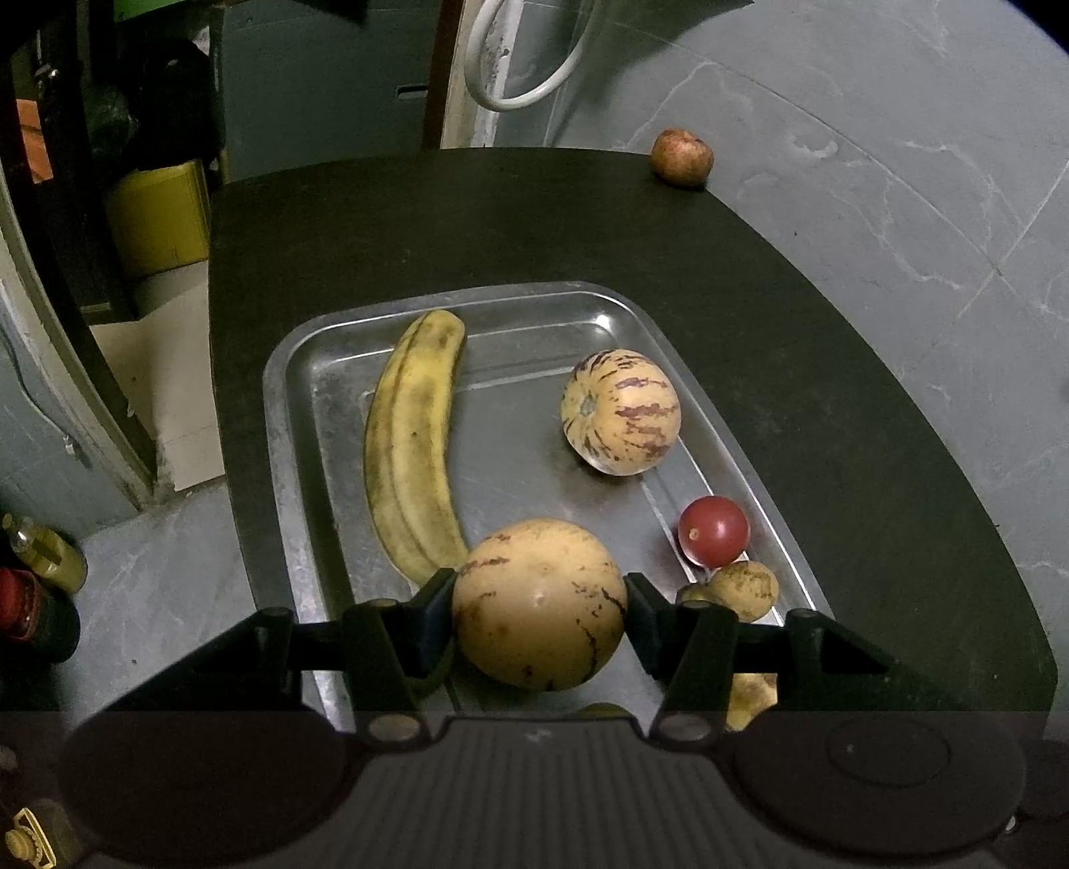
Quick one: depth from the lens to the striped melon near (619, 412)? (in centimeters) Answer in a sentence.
The distance between the lens and the striped melon near (619, 412) is 18.8 cm.
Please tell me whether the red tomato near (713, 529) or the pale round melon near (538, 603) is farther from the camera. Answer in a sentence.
Between the red tomato near (713, 529) and the pale round melon near (538, 603), the more distant from the lens is the red tomato.
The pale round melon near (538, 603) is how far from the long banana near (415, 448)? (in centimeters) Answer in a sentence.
The 3D distance between the long banana near (415, 448) and the pale round melon near (538, 603) comes to 7.6 cm.
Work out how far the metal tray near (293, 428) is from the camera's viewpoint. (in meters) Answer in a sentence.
The metal tray near (293, 428) is at a depth of 0.188 m.
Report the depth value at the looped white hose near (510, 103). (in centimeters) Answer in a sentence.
Looking through the camera, the looped white hose near (510, 103) is about 50.2 cm away.
